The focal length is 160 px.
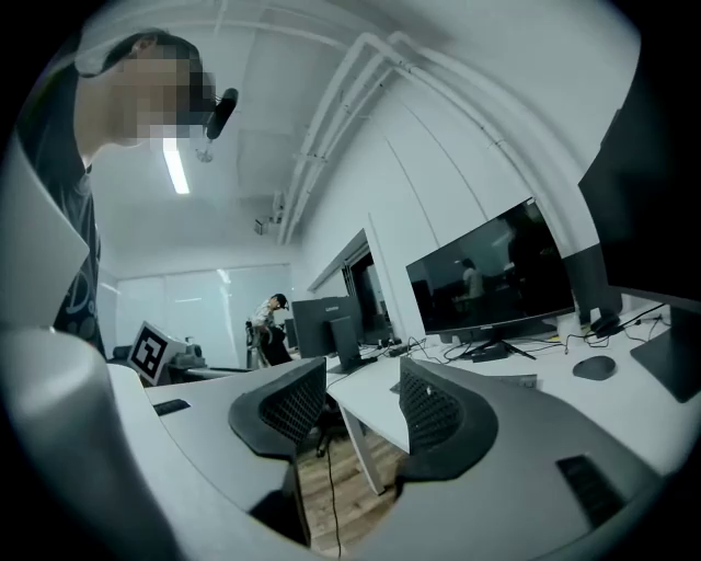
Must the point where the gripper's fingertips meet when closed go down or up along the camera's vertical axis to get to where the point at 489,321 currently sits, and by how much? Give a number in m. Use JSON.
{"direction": "down", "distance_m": 0.105}

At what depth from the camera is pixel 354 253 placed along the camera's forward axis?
1983mm

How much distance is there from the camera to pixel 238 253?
282.8cm

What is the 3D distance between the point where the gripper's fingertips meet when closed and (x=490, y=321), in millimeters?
633

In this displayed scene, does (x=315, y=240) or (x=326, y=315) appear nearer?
(x=326, y=315)

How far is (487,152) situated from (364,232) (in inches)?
46.22

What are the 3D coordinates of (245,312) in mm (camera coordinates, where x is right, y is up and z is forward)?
(-2070, -641, 2690)

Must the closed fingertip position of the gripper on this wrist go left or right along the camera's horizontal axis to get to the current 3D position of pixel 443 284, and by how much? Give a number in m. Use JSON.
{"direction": "right", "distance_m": 0.374}

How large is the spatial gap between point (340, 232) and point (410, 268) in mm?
1268

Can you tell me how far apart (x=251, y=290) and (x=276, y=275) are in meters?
0.579

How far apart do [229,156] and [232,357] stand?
338.5 centimetres

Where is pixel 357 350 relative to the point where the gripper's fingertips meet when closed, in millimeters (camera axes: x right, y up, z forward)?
(7, -389, 861)

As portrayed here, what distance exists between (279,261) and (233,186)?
1733mm

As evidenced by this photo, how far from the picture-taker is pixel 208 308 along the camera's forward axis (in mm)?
2362

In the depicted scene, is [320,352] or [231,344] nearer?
[320,352]

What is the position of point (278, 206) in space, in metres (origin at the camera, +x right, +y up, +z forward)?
(-1.396, 1.270, 2.630)

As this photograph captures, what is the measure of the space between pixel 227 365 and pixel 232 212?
3.019m

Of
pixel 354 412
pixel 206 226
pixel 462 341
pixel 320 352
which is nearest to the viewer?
pixel 354 412

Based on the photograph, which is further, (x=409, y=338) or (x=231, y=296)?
(x=231, y=296)

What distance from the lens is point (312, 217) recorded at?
8.857ft

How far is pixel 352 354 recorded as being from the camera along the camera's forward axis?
920 millimetres

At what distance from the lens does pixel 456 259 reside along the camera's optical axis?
0.599 metres

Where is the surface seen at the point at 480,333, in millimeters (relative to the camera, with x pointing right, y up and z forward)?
(538, -244, 610)

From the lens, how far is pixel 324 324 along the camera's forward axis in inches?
36.73

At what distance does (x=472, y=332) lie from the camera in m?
0.637

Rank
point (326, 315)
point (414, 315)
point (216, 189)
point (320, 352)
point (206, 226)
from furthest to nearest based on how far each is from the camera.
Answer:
1. point (206, 226)
2. point (216, 189)
3. point (414, 315)
4. point (326, 315)
5. point (320, 352)

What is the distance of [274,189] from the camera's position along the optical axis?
2.806 m
